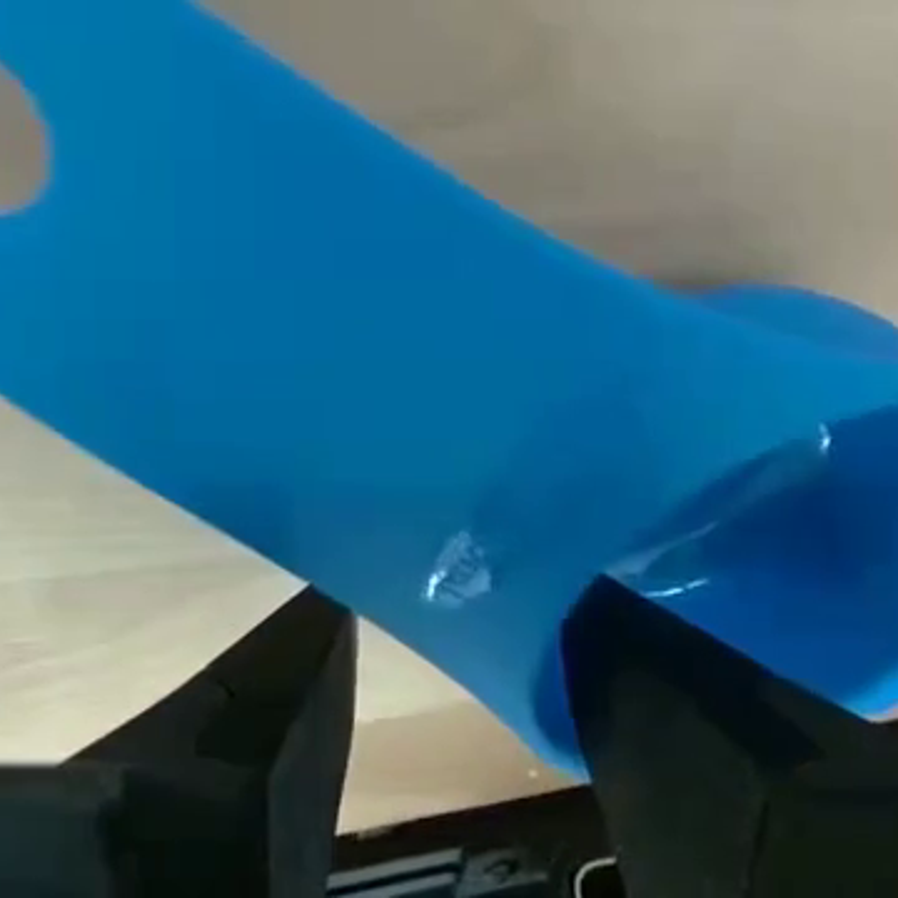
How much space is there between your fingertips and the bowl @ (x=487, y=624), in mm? Around 28 millimetres to the bowl @ (x=487, y=624).
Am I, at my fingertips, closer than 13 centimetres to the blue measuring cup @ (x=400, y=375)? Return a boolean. true
